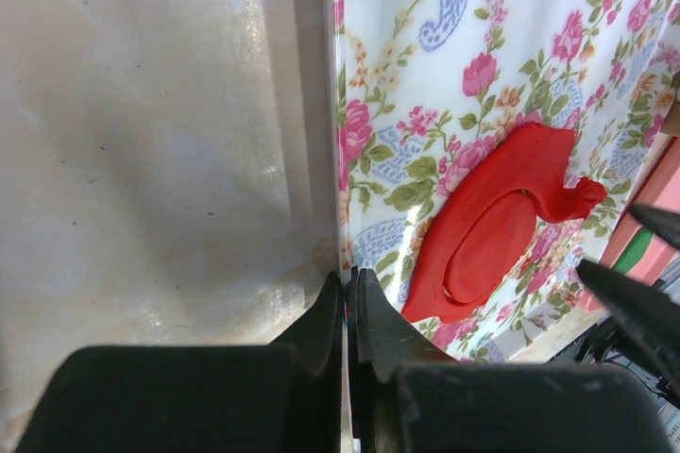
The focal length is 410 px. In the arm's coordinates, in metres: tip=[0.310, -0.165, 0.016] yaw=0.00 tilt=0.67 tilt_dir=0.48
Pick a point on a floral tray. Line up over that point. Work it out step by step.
Floral tray: pixel (456, 70)
Going straight down, the gripper lands at: (347, 273)
Error right in the picture ≈ 0.039 m
Error up in the picture ≈ 0.069 m
Picture right, in the arm's axes = (cos(yaw), sin(yaw)) = (cos(0.00), sin(0.00)) = (1.000, 0.000)
Picture up, in the arm's axes = (-sin(yaw), cos(yaw)) = (0.000, 1.000)
Move = error right × picture right + error up × picture up = 0.039 × (1.000, 0.000) + 0.069 × (0.000, 1.000) = (0.039, 0.069) m
Target = tip + move = (0.310, -0.165) + (0.039, 0.069) = (0.349, -0.096) m
Length of the move = √(0.039² + 0.069²) = 0.079 m
Lined up already (within 0.02 m)? 0.079 ≥ 0.02, so no
